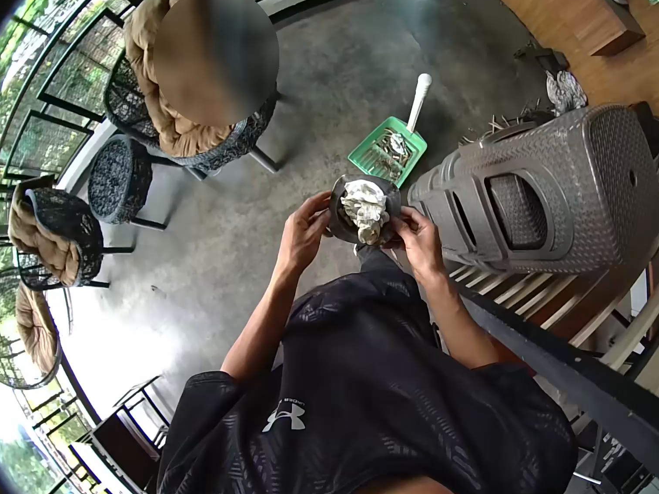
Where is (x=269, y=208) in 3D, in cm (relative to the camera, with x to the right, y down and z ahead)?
(-30.2, -19.3, 130.9)

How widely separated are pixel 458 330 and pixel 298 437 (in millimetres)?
285

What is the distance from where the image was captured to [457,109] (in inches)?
48.38

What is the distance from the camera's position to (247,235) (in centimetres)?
141.5

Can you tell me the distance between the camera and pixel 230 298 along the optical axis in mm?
1437

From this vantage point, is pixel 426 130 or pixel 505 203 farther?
pixel 426 130

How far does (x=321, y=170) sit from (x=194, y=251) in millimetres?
885

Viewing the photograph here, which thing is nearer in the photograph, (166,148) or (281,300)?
(281,300)

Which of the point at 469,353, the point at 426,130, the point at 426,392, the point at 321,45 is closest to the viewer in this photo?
the point at 426,392

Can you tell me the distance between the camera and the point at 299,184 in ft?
4.44

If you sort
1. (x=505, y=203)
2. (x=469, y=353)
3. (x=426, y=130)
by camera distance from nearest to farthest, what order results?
(x=469, y=353) → (x=505, y=203) → (x=426, y=130)

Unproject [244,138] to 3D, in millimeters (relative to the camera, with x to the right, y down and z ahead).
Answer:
(-351, -436, 989)

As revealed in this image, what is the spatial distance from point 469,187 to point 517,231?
15.6 centimetres

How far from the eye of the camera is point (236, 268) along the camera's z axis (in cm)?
142.3

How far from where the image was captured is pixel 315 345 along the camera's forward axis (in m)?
0.31

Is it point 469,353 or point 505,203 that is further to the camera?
point 505,203

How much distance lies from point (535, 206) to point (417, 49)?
1.35 metres

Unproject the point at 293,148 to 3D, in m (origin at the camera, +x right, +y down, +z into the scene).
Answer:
(-0.205, -0.540, 1.403)

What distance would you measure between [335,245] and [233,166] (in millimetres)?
735

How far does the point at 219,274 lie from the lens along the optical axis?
4.747 feet

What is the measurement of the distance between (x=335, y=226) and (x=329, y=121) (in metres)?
1.13

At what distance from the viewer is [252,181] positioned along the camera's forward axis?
1509 millimetres

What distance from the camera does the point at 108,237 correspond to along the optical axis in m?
1.48
